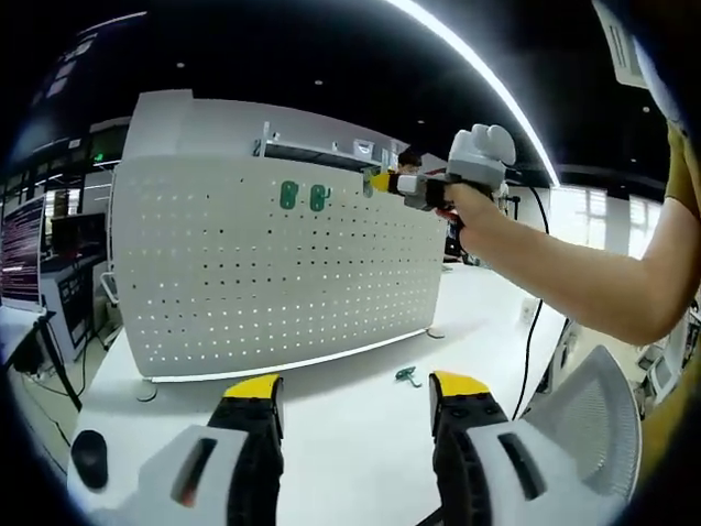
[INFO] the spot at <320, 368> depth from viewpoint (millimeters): 420
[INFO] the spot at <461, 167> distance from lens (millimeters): 213
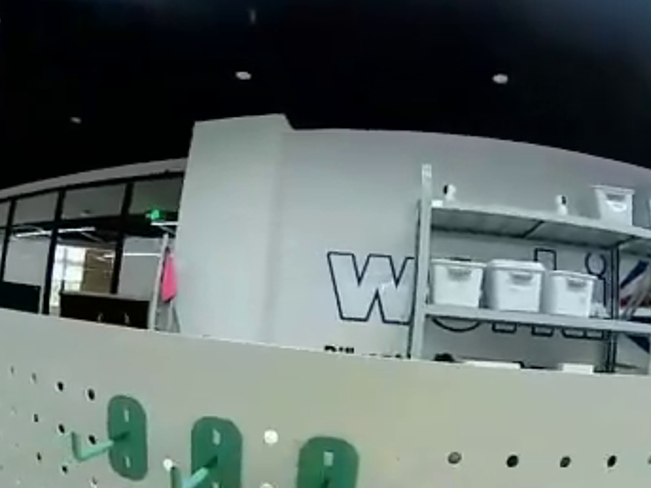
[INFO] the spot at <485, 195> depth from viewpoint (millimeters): 2703
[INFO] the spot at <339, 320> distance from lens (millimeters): 2663
